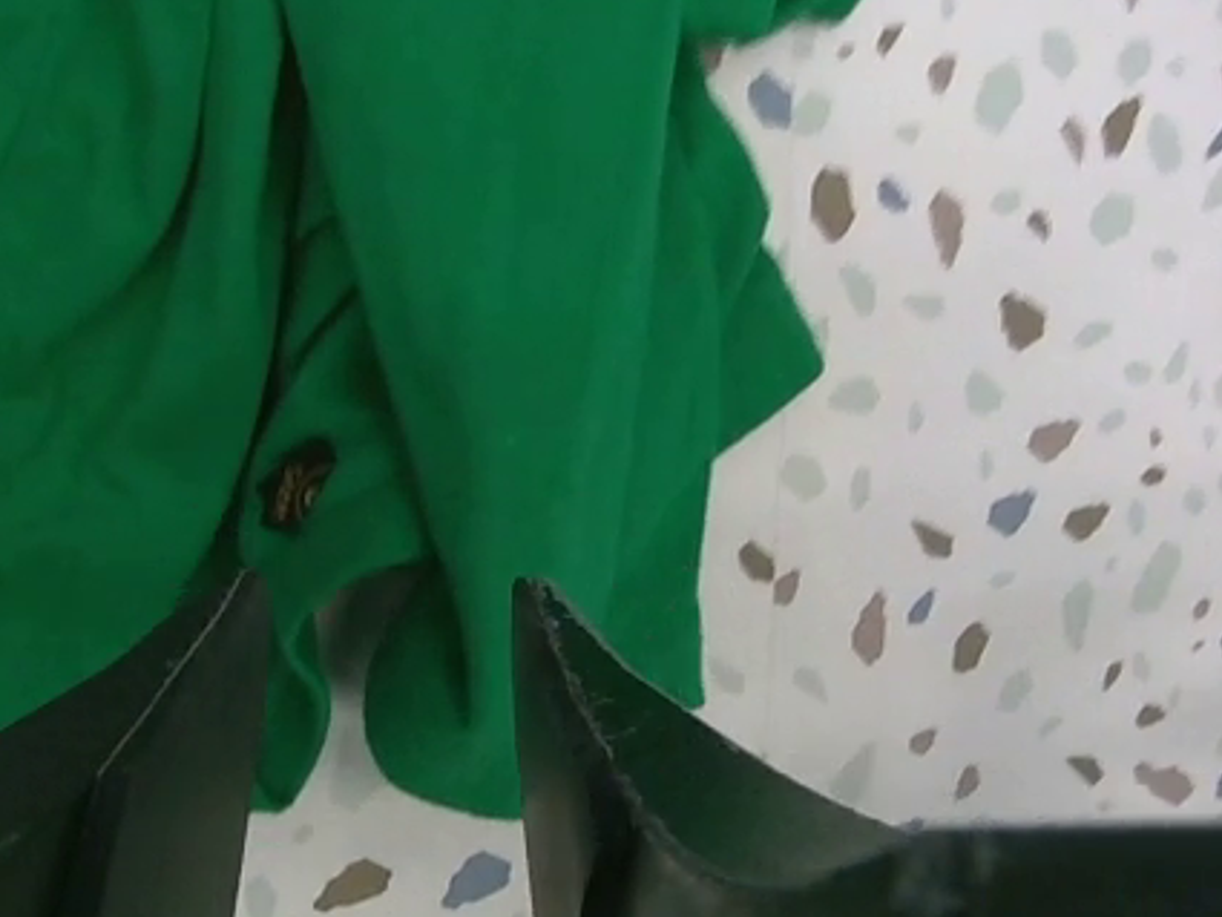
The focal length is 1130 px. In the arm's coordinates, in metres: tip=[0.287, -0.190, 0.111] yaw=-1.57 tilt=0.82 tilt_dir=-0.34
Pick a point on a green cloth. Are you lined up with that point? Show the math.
Green cloth: pixel (265, 196)
Going straight down, the gripper lands at: (270, 515)
Gap right in the image ≈ 0.000 m
Gap up in the image ≈ 0.061 m
Image right, in the arm's axes = (cos(yaw), sin(yaw)) = (cos(-1.57), sin(-1.57)) = (0.001, -1.000)
Image up, in the arm's axes = (-sin(yaw), cos(yaw)) = (1.000, 0.001)
Move = gap right * image right + gap up * image up = 0.000 * (0.001, -1.000) + 0.061 * (1.000, 0.001) = (0.061, 0.000) m
Goal = tip + move = (0.287, -0.190) + (0.061, 0.000) = (0.348, -0.190) m
Distance to move = sqrt(0.061^2 + 0.000^2) = 0.061 m
Lined up (within 0.02 m)? 0.061 >= 0.02, so no
